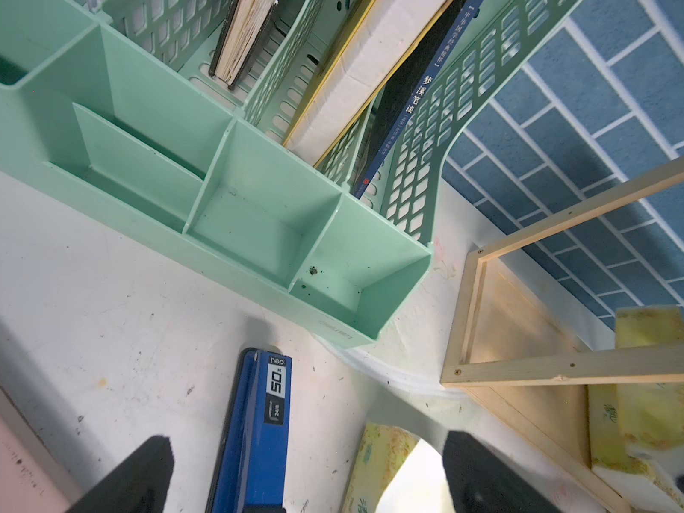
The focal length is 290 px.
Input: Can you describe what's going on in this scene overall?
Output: The view looks down on a white, slightly marked surface holding a mint green organizer with books in it and a blue stapler in front. To the right are a wooden frame-like box and some yellowish, sponge-like blocks, with a blue brick-patterned surface behind. Two dark gripper fingertips show at the bottom edge.
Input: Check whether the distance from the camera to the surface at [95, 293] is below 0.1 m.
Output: Nope
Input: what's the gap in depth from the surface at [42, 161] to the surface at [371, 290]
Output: 0.124 m
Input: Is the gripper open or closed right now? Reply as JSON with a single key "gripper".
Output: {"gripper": "open"}
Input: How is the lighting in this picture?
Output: Bright, with soft shadows
